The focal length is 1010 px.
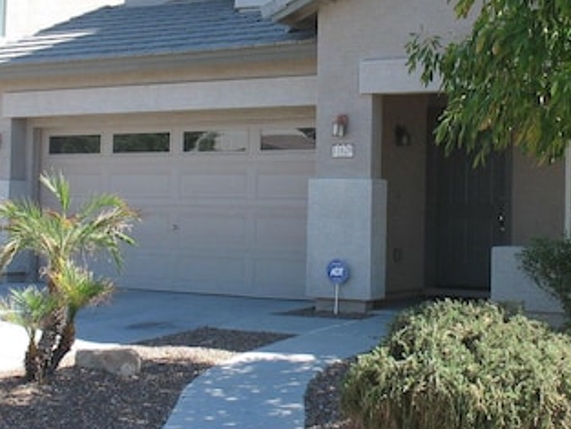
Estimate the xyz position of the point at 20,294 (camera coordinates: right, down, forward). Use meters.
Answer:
(-2.07, 0.62, 8.08)

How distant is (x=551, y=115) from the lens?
7184 millimetres

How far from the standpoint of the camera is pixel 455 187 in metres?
14.2

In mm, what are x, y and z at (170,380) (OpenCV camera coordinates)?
(-966, 1395, 8677)

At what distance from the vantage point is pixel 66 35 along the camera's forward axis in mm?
16272

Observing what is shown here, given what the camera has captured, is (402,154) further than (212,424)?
Yes

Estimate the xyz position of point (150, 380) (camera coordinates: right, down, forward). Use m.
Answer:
(-1.13, 1.39, 8.64)

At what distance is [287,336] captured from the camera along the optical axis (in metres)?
10.6

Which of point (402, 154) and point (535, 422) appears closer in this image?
point (535, 422)

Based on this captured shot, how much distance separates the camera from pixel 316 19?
12692mm

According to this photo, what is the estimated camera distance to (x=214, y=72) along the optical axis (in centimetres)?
1378

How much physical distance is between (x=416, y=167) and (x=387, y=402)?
28.2 ft

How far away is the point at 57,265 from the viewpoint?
8091mm

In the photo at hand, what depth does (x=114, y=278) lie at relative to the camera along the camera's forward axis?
15503 millimetres

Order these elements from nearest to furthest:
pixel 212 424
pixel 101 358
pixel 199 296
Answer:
pixel 212 424 < pixel 101 358 < pixel 199 296

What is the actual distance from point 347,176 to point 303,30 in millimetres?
2143

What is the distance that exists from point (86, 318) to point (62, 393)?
421 cm

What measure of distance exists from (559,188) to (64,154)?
7.84 m

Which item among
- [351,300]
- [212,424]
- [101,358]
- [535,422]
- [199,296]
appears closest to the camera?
[535,422]

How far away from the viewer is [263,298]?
550 inches

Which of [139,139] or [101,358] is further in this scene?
[139,139]

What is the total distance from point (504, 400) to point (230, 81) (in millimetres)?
8758

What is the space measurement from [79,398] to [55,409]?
0.99 feet
